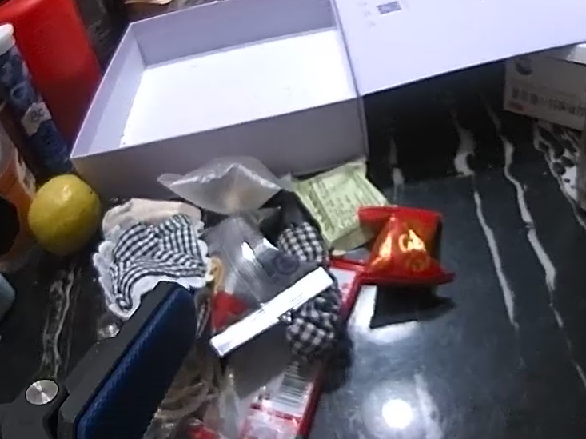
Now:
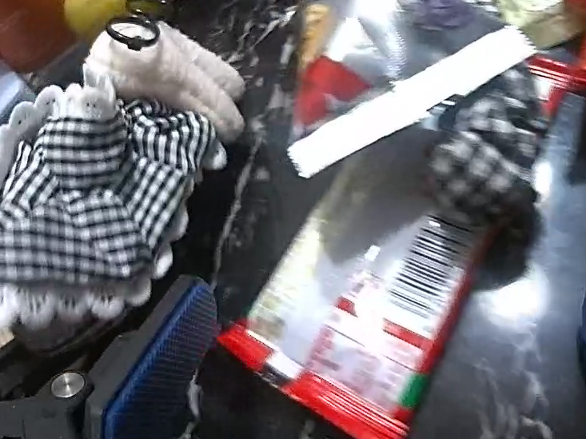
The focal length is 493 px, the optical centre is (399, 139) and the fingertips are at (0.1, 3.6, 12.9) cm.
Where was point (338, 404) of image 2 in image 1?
out of view
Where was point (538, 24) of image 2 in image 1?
[346, 237]
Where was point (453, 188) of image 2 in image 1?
[295, 346]
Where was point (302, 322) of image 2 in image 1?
[233, 419]
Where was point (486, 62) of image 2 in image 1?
[306, 290]
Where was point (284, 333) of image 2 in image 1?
[225, 425]
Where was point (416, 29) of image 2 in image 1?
[269, 277]
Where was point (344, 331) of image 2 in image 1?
[256, 419]
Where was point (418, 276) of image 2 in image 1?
[290, 388]
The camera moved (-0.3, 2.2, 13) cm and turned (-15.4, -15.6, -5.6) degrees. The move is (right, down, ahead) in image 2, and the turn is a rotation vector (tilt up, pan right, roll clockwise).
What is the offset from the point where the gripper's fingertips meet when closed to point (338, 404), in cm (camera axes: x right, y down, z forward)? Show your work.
In image 1: out of view, so can't triangulate
Depth ≈ 11.6 cm
Right of the camera ≈ -1.6 cm
Down from the camera ≈ 7.0 cm
From the fingertips = (right, down, depth) − fingertips = (-1.6, 7.0, 11.6) − (0.1, 3.6, 12.9) = (-1.7, 3.4, -1.3) cm
Between the fingers? no
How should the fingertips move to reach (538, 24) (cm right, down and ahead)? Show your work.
In image 1: (346, 237)
Lens distortion: too large to triangulate
Depth ≈ 17.8 cm
Right of the camera ≈ 5.3 cm
Down from the camera ≈ -4.4 cm
From the fingertips = (right, down, depth) − fingertips = (5.3, -4.4, 17.8) − (0.1, 3.6, 12.9) = (5.2, -8.0, 4.9) cm
Between the fingers? no
